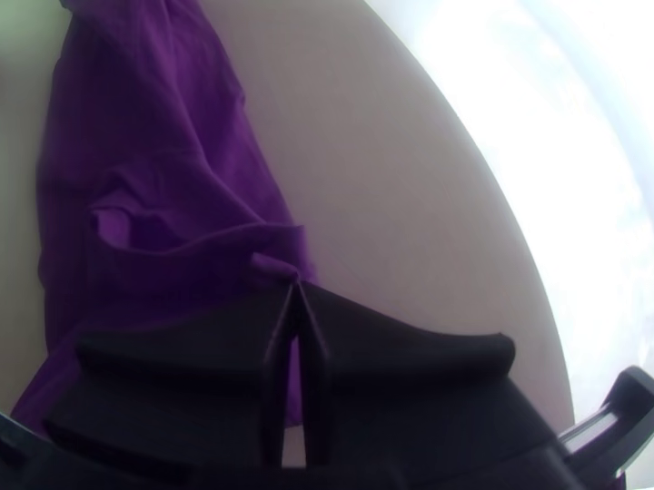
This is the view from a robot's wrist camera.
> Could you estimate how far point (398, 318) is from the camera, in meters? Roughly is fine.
0.25m
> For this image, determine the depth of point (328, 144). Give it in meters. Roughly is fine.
0.27m
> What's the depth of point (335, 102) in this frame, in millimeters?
288mm
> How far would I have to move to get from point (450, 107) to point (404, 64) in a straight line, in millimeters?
81mm
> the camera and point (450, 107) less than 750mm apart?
yes
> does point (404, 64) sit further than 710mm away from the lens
no
